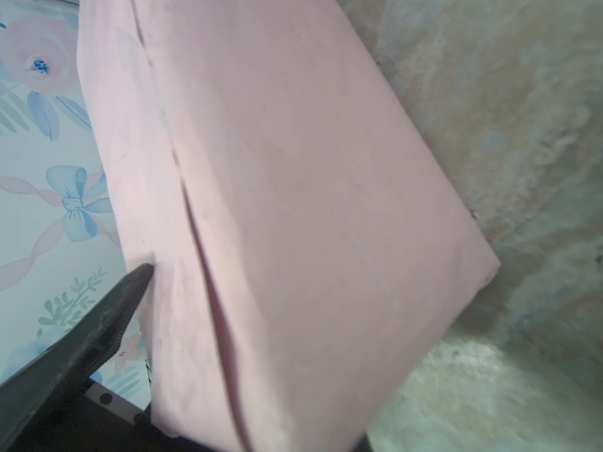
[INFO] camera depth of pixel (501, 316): 9 centimeters
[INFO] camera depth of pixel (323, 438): 6 centimeters
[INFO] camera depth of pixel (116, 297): 11 centimeters
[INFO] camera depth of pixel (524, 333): 9 centimeters
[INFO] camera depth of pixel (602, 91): 6 centimeters
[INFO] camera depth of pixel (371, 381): 6 centimeters
